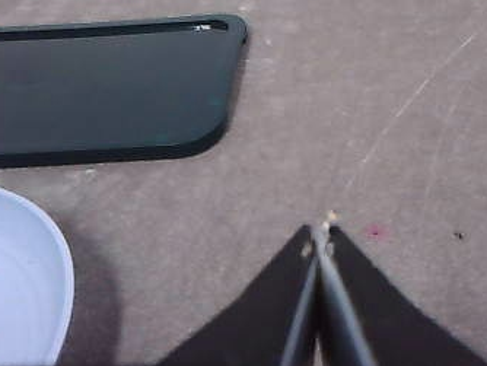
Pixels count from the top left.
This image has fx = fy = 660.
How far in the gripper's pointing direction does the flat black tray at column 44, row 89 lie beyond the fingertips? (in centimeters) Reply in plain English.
The approach-axis offset between the TCP and the flat black tray at column 44, row 89 is 27.7 centimeters.
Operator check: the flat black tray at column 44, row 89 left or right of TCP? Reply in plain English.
In the photo, the flat black tray at column 44, row 89 is found to the left of the gripper.
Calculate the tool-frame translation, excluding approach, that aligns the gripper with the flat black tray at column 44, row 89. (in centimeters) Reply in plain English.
To line the gripper up with the flat black tray at column 44, row 89 in its own frame, it should move 17.2 centimeters to the left and 6.3 centimeters down.
